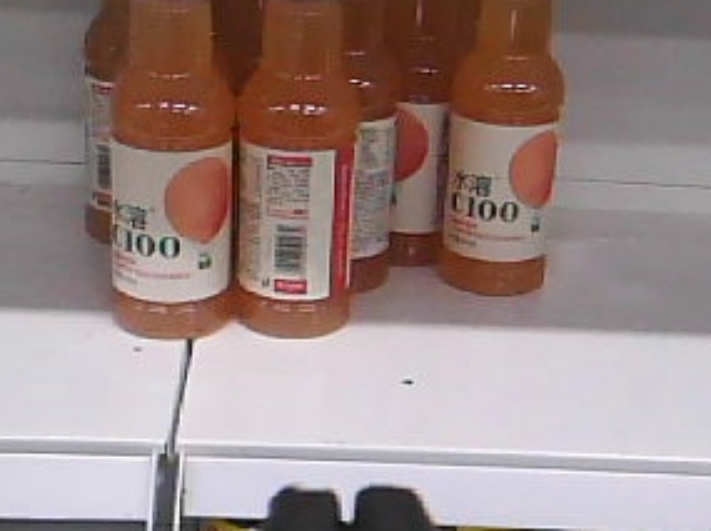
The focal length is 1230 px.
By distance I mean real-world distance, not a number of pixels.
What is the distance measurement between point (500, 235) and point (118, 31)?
247mm

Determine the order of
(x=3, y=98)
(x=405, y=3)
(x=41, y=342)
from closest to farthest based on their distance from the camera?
(x=41, y=342)
(x=405, y=3)
(x=3, y=98)

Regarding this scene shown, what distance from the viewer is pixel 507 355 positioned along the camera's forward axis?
65.4cm

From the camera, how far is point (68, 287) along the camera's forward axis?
2.291 ft

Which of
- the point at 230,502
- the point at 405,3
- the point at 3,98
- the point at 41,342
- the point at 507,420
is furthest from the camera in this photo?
the point at 3,98

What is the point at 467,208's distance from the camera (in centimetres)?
71.0

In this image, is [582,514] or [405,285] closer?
[582,514]

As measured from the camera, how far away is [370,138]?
2.198ft

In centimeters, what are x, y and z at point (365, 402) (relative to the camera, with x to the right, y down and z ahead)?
(0.5, 6.7, 59.8)

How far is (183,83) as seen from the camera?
1.979 feet

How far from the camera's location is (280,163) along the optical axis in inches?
24.23

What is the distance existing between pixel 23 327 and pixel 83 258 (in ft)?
0.310

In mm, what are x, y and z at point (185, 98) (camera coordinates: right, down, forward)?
(-83, -82, 604)

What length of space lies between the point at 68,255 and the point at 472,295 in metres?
0.241

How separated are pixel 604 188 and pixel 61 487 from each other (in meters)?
0.470

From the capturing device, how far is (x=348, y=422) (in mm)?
580

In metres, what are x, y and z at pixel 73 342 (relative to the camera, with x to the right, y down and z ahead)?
(-0.145, 0.040, 0.636)

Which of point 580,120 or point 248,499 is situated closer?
point 248,499

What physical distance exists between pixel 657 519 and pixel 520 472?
6.8 centimetres

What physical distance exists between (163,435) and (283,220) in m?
0.131

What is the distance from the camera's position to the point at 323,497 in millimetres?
112

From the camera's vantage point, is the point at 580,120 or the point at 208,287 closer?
the point at 208,287

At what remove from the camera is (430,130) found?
72.1 centimetres
